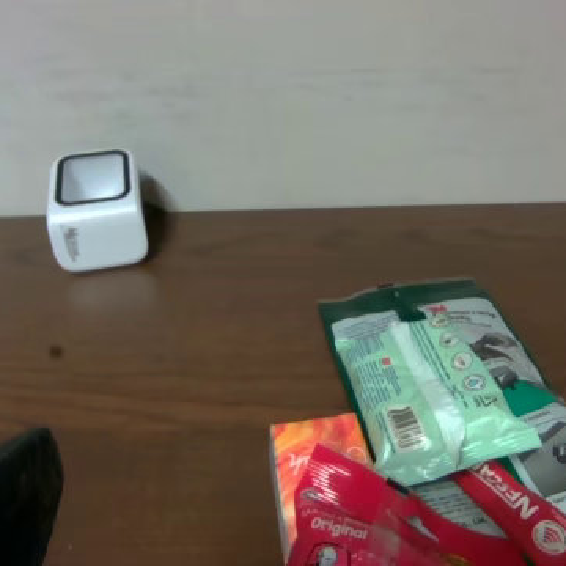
> Camera distance of the orange box located at x=286, y=450 in mm?
Approximately 268mm.
> Camera distance of the pale green wipes pack located at x=415, y=385 in mm?
Approximately 289mm.
> The orange box located at x=286, y=450 — left of the gripper or not? (Y/N)
Y
> Is the pale green wipes pack located at x=415, y=385 further left than the gripper is? (Y/N)
N
